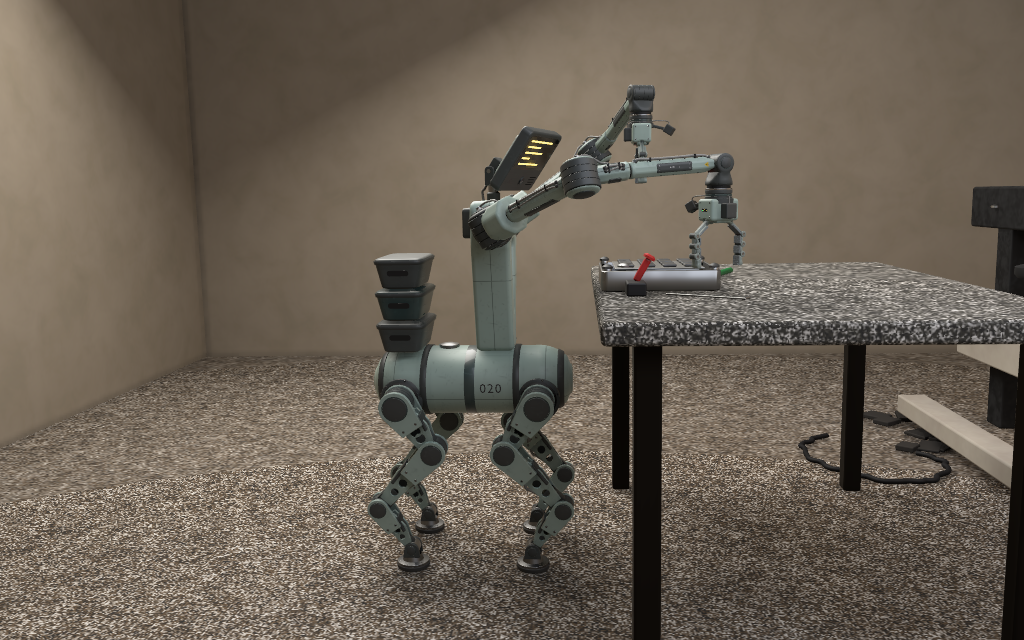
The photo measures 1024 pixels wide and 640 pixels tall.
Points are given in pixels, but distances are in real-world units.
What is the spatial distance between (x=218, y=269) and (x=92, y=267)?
4.288ft

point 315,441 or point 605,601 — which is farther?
point 315,441

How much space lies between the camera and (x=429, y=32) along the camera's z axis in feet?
18.04

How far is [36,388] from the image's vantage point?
13.319 feet

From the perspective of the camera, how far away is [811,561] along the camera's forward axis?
98.07 inches

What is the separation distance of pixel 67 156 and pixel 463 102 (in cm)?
231.7

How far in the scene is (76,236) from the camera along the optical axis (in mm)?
4393

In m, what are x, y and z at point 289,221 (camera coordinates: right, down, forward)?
(-1.455, -0.644, 5.739)

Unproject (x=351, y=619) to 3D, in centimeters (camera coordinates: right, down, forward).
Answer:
(-40.3, 75.2, 220.2)

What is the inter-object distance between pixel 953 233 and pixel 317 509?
4355 mm

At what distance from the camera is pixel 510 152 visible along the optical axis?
231.0cm

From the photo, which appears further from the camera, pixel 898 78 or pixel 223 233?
pixel 223 233

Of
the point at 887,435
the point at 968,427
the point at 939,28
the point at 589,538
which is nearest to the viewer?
the point at 589,538

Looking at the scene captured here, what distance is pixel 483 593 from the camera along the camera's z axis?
233.1 centimetres

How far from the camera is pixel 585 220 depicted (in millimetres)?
5595

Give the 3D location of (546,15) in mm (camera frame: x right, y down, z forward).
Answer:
(214, -1885, 5432)

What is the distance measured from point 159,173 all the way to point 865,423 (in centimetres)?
415.8

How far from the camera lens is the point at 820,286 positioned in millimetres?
2332

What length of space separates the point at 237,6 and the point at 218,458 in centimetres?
327.4

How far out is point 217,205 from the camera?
5760 mm

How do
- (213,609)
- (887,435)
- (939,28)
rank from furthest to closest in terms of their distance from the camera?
1. (939,28)
2. (887,435)
3. (213,609)

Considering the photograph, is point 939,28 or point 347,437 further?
point 939,28

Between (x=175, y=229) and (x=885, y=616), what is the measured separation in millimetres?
4662
